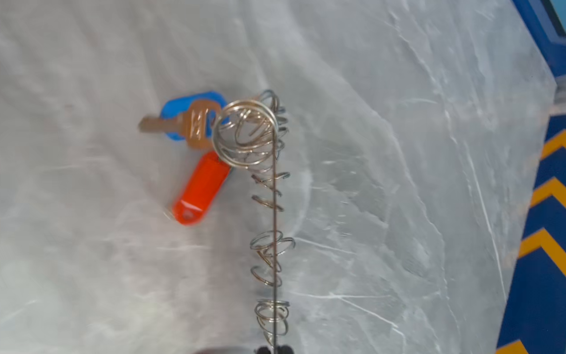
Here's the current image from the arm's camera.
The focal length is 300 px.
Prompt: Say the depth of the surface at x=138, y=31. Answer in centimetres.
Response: From the viewpoint of this photo, the surface at x=138, y=31 is 17.4 centimetres away.

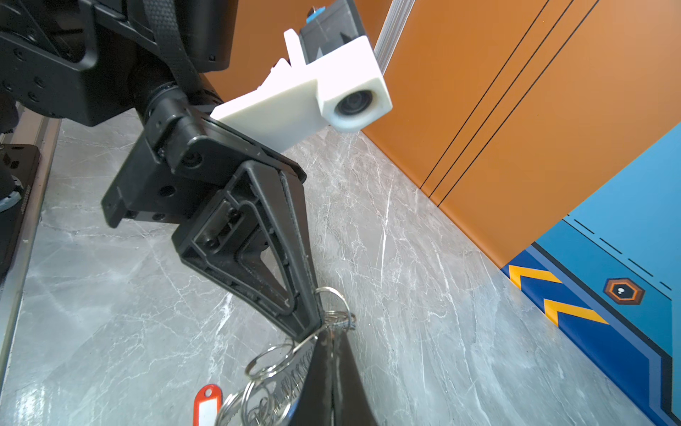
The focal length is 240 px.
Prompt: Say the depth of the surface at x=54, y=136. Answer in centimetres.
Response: From the viewpoint of this photo, the surface at x=54, y=136 is 35.9 centimetres away.

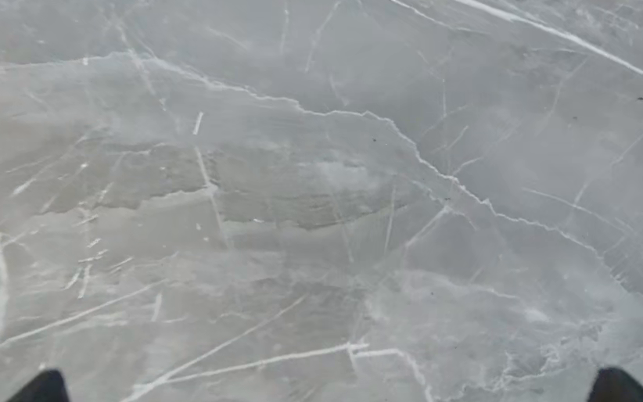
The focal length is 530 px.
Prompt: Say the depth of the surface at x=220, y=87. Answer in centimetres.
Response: From the viewpoint of this photo, the surface at x=220, y=87 is 27.6 centimetres away.

